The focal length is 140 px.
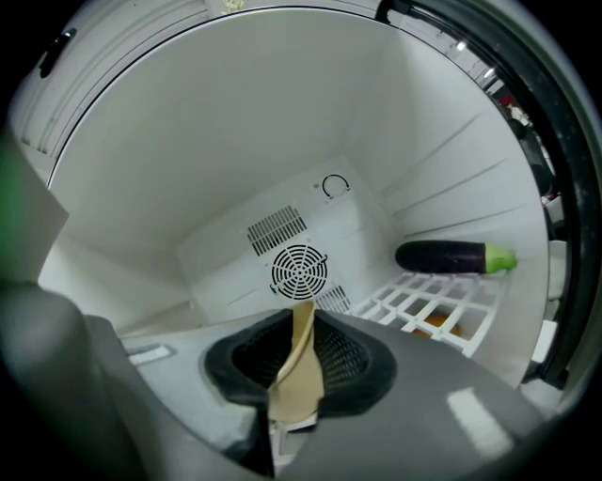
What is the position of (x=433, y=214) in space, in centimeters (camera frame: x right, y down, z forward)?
(16.0, -2.9, 13.6)

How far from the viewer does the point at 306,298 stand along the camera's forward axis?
0.20 meters

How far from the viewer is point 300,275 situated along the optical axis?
20.4 cm

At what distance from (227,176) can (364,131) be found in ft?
0.64

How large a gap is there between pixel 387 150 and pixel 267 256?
224mm

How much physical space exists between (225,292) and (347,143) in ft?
1.02

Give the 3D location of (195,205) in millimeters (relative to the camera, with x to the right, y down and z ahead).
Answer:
(-134, -42, 151)

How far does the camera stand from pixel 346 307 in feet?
0.65

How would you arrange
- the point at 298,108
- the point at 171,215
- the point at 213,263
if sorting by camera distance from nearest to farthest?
the point at 298,108
the point at 171,215
the point at 213,263

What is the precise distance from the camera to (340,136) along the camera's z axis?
0.593ft

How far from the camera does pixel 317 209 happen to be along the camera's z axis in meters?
0.22

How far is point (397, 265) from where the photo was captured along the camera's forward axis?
20.8 cm

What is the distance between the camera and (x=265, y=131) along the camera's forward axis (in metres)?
0.12

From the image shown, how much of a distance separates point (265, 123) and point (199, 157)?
0.07 metres

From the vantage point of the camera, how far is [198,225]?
0.19 metres

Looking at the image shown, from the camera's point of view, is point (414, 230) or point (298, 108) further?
point (414, 230)

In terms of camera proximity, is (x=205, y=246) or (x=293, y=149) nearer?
(x=293, y=149)
